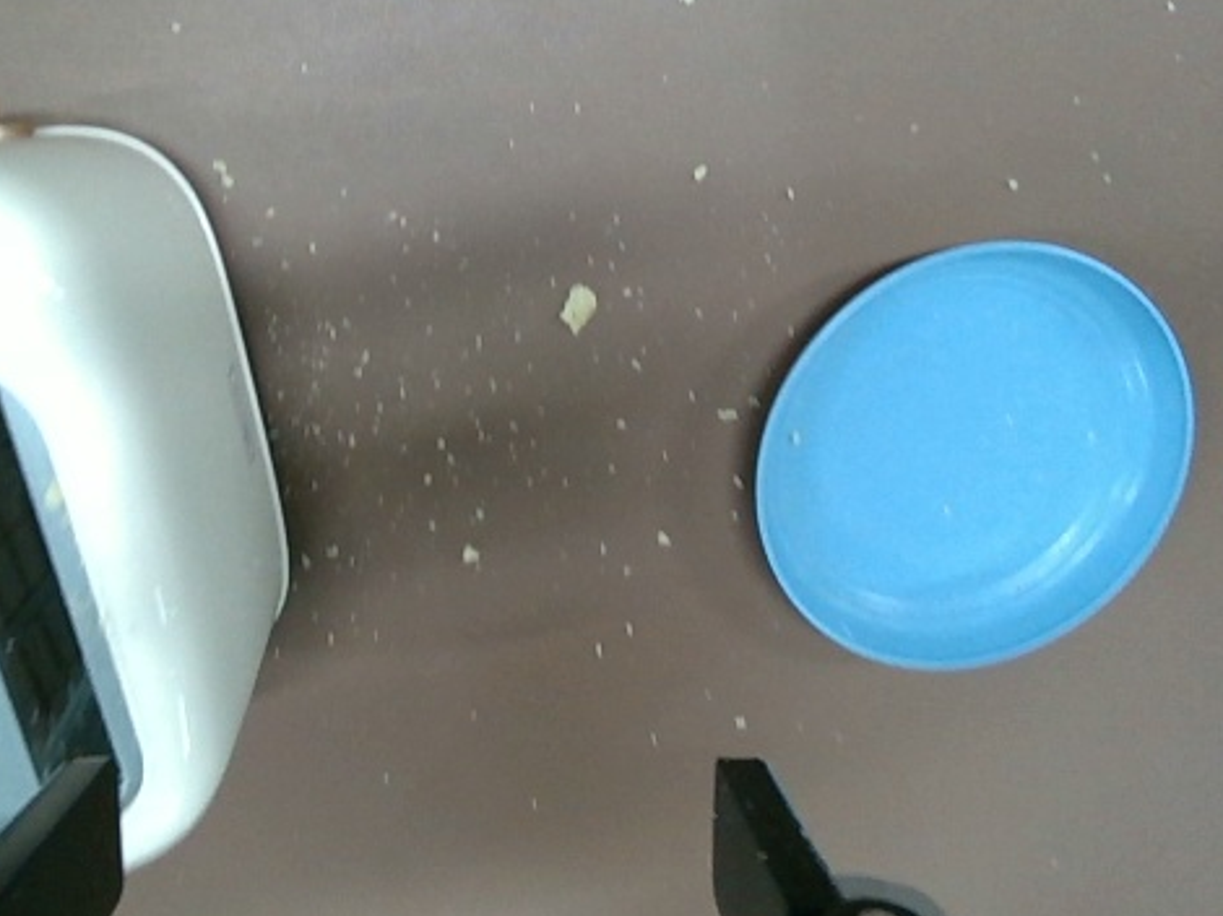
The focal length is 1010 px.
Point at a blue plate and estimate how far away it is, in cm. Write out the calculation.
Pixel: (977, 446)
Opposite edges: (809, 619), (1139, 290)
Size in pixels = √((1139 − 809)² + (619 − 290)²) = 466 px
Real size ≈ 20.0 cm
Depth = focal length × real size / size in pixels = 1010 × 20.0 / 466 = 43.3 cm
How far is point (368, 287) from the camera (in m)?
0.424
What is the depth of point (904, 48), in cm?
41.2
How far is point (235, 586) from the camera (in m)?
0.343
